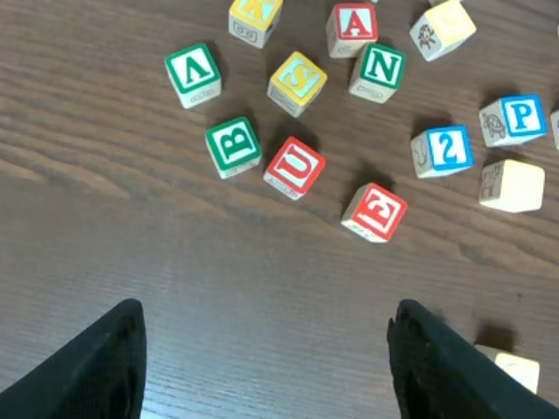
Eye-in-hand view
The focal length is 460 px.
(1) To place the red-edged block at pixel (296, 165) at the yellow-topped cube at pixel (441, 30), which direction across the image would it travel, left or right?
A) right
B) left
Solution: A
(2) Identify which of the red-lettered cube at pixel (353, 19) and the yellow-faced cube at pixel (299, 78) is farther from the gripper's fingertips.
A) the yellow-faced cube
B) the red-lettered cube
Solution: B
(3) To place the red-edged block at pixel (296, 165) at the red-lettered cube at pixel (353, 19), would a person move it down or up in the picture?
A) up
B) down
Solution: A
